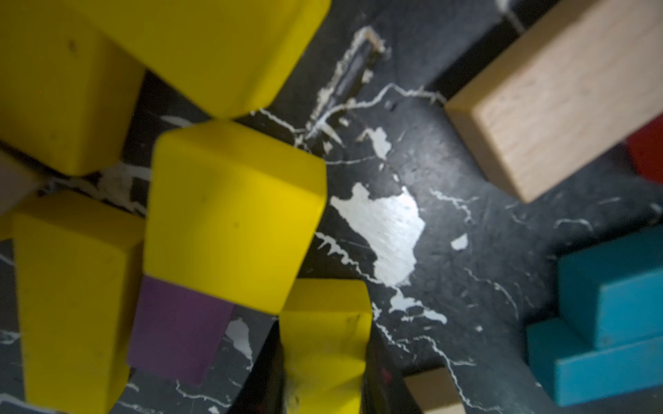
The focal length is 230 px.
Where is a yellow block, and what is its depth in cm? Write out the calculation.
Location: (324, 344)
Opposite edges: (282, 346), (366, 346)
Size in the image = 366 - 282 = 84 px
True size ≈ 2.8 cm
Depth = focal length * true size / size in the image = 230 * 2.8 / 84 = 7.7 cm
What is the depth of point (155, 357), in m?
0.082
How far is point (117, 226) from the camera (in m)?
0.071
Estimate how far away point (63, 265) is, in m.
0.066
